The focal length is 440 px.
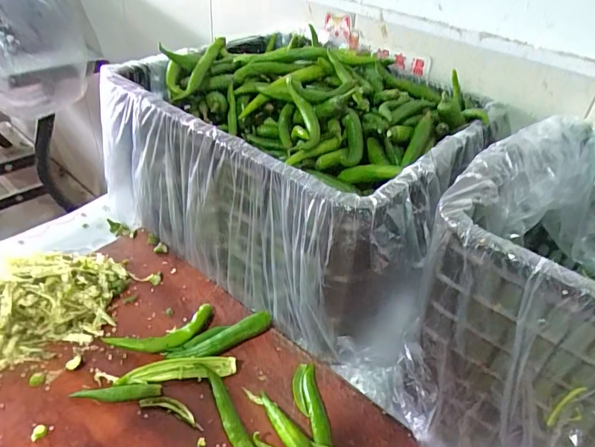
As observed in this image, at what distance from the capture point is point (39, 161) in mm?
1327

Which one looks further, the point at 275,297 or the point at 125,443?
the point at 275,297

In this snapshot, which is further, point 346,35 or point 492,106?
point 346,35

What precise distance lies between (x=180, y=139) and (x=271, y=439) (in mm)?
365

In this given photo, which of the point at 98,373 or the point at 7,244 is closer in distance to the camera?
the point at 98,373

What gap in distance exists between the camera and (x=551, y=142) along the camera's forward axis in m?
0.50

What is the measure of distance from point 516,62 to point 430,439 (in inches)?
19.96

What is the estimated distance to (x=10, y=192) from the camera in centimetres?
141.7

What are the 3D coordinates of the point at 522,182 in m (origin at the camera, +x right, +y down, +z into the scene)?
(0.237, -0.044, 0.451)

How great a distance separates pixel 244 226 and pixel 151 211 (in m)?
0.19

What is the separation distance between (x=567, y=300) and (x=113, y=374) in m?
0.50

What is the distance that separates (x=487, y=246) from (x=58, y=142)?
1910 mm

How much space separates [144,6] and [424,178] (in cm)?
91.2

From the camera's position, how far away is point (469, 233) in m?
0.35

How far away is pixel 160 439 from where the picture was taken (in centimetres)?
47.7

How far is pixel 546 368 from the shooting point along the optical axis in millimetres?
361

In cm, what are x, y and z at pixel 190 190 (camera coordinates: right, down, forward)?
(-13.1, -4.0, 54.7)

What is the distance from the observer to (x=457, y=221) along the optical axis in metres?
0.36

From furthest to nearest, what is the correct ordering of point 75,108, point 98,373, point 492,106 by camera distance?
point 75,108, point 492,106, point 98,373

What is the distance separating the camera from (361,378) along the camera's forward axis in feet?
1.81

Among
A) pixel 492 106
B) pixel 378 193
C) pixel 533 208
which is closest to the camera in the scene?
pixel 378 193

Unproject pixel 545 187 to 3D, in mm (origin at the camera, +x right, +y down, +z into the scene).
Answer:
(277, -41, 477)

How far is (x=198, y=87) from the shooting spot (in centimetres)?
64.5
